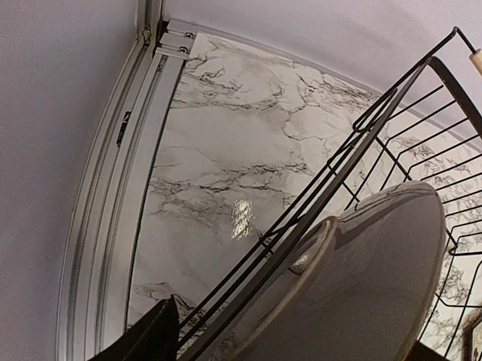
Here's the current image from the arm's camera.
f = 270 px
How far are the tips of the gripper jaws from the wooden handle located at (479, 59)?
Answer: 30.3 centimeters
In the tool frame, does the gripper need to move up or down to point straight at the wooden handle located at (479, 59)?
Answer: up
